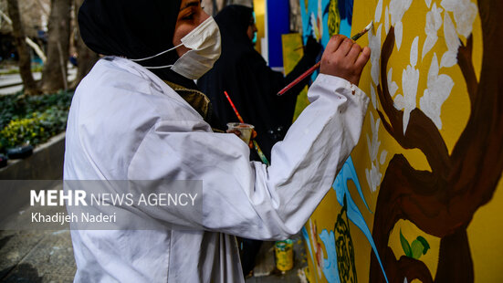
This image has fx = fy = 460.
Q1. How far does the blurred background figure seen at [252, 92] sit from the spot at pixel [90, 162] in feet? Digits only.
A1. 4.9

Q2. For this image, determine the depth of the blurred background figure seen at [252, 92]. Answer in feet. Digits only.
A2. 8.4

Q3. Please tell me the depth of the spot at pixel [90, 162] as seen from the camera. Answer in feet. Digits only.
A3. 3.6

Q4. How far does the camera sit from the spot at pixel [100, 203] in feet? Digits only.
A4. 3.8

